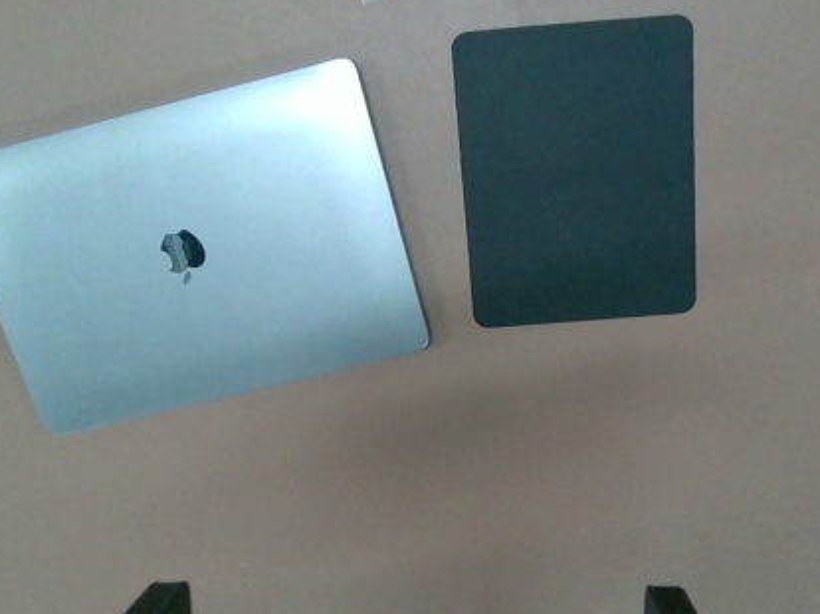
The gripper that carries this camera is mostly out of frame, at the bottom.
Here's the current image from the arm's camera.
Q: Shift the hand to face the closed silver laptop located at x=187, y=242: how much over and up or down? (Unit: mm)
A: You'd go 189 mm to the left and 79 mm up.
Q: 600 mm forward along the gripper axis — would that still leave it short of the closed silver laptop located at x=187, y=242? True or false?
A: false
